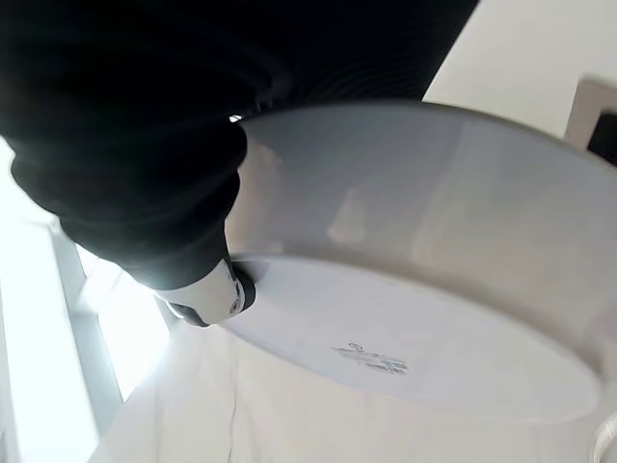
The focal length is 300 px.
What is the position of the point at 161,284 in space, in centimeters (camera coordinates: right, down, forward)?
(-3.7, 1.0, 8.5)

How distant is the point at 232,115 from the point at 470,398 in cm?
17.8

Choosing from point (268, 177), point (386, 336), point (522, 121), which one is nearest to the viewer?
point (268, 177)

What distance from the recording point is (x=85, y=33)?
4.0cm

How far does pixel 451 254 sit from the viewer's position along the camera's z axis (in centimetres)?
7.8

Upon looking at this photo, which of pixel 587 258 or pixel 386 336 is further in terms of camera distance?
pixel 386 336

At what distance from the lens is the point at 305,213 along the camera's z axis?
0.089 m

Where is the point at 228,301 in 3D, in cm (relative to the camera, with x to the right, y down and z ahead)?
(-2.3, 1.9, 10.5)

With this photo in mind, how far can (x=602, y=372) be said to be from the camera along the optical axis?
0.287ft

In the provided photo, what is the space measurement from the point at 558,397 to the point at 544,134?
0.325 feet

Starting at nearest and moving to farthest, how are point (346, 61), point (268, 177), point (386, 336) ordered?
point (346, 61)
point (268, 177)
point (386, 336)

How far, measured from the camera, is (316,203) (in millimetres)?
87

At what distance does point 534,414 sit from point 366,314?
10.3cm

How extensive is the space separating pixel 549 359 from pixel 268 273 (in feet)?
0.288

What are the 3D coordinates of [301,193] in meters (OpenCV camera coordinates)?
(0.002, -0.016, 0.089)

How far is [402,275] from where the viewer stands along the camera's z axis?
0.264ft

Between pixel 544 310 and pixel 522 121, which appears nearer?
pixel 544 310

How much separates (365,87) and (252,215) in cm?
5.0

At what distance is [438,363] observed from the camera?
130 mm

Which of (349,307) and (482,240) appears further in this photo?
(349,307)

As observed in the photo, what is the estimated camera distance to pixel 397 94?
0.289 feet

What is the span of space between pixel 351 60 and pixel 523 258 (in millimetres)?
64

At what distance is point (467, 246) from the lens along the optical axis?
0.077 metres
